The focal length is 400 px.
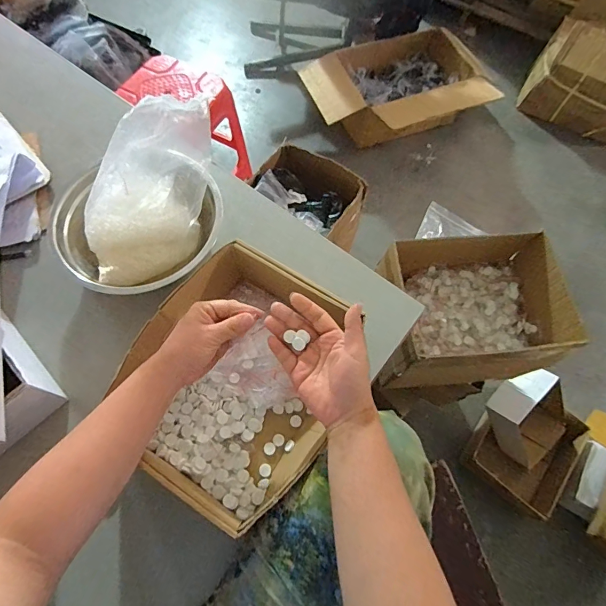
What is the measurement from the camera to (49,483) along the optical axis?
34.4 centimetres

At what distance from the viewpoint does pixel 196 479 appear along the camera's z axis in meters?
0.476

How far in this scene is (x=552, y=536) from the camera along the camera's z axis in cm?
131.2

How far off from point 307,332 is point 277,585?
0.259 m

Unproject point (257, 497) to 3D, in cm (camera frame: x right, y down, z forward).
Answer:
(-5.6, 23.4, 48.1)

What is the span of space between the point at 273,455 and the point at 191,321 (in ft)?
0.694

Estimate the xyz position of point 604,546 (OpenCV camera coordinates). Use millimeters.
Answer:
(860, 696, 1195)

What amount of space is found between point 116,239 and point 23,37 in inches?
27.32

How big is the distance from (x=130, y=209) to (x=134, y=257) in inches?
2.82

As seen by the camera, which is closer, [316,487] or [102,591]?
[316,487]

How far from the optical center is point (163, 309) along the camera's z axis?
0.499 metres

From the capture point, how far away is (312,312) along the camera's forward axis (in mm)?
445

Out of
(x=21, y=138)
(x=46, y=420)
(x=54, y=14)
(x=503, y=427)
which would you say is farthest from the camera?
(x=54, y=14)

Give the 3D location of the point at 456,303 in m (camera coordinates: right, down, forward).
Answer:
(0.334, -0.001, 0.885)

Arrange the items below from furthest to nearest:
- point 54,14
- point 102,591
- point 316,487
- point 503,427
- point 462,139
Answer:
point 462,139, point 54,14, point 503,427, point 102,591, point 316,487

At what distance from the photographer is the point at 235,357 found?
539mm

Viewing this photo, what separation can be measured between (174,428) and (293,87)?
7.027 feet

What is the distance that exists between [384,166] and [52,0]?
155.1cm

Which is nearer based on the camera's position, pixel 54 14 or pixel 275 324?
pixel 275 324

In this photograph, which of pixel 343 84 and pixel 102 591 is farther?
pixel 343 84

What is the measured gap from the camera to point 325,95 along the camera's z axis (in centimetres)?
178.7

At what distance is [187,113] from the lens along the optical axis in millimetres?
529

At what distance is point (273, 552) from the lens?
16.44 inches
